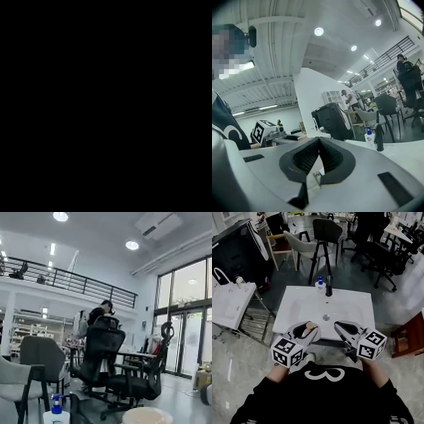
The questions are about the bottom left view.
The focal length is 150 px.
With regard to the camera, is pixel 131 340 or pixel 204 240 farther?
pixel 131 340

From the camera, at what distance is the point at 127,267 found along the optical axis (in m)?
7.650

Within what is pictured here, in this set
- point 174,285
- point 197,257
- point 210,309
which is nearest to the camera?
point 210,309

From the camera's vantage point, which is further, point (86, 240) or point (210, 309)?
point (86, 240)

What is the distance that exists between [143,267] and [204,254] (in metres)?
2.733

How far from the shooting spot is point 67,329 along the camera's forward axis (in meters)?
6.819

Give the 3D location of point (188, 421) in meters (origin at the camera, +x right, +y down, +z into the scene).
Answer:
(1.025, 1.327, 1.424)

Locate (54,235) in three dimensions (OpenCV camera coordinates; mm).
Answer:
(-2245, -3474, 6272)

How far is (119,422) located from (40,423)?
2.790 ft

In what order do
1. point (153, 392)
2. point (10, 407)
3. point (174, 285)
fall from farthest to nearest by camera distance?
point (174, 285) > point (10, 407) > point (153, 392)

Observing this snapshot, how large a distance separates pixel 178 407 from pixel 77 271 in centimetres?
648.2

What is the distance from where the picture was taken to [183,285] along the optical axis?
5.451 metres

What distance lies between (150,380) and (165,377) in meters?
3.851

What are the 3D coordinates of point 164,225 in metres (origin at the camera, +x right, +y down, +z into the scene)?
(1.836, -3.328, 4.763)

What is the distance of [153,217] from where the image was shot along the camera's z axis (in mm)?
4622

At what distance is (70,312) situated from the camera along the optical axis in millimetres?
6731

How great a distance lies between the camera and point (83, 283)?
689.9cm

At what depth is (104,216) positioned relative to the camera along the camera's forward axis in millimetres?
5445

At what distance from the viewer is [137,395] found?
1.286 metres

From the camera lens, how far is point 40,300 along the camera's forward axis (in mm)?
6164

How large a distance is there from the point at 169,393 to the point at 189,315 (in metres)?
3.274

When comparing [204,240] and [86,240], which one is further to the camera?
[86,240]

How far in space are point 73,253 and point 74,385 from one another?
6.281m
